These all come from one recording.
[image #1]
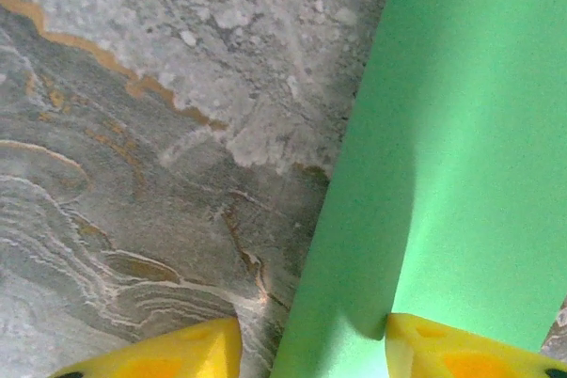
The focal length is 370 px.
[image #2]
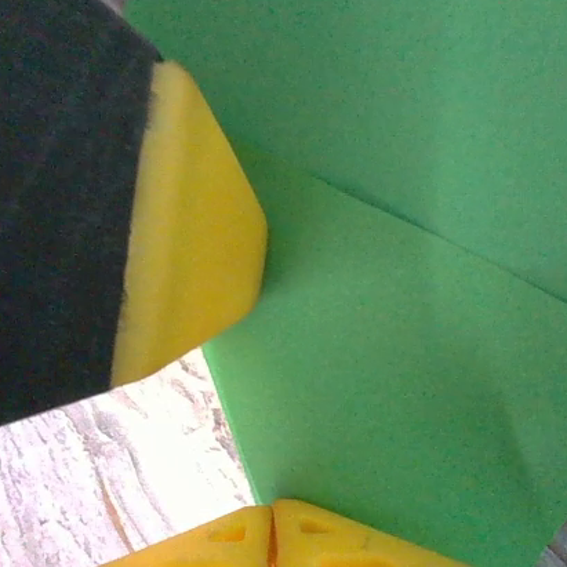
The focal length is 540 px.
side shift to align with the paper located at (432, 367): Right: 1.0 in
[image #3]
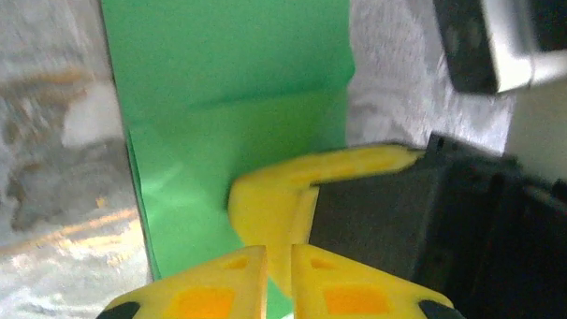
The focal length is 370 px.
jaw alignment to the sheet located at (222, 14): Left: 0.7 in, up: 2.1 in
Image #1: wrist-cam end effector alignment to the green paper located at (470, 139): Right: 1.4 in, up: 1.9 in
